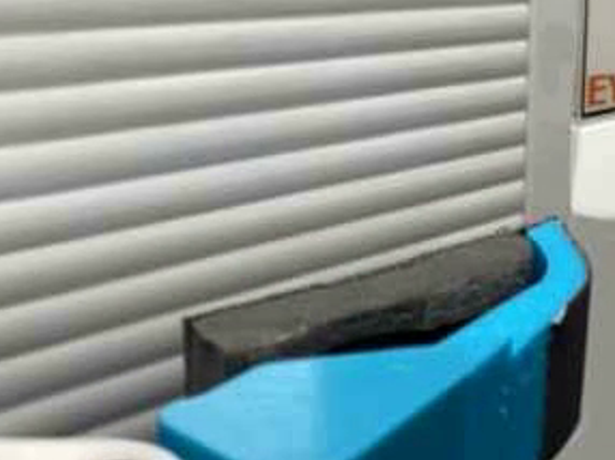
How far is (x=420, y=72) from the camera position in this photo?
0.170 metres

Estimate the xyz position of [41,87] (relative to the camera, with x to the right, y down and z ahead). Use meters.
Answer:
(-0.035, -0.019, 0.131)

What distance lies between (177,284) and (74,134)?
0.029 m

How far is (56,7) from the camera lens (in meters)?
0.130

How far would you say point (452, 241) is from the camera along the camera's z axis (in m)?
0.184

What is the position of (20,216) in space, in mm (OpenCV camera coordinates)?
(-38, -2, 134)

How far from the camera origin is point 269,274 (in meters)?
0.160

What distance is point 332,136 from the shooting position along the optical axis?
0.161 meters

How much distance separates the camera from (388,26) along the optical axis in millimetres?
164

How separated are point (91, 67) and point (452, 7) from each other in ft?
0.228

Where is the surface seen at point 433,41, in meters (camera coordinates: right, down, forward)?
(0.022, -0.034, 0.171)

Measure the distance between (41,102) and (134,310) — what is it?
0.034 metres

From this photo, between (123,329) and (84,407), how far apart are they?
12 mm

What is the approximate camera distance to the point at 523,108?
190 mm

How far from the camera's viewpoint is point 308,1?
0.501 feet

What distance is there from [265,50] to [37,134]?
1.45 inches

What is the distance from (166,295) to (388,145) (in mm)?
47

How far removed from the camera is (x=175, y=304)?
150mm

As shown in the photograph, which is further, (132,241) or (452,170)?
(452,170)
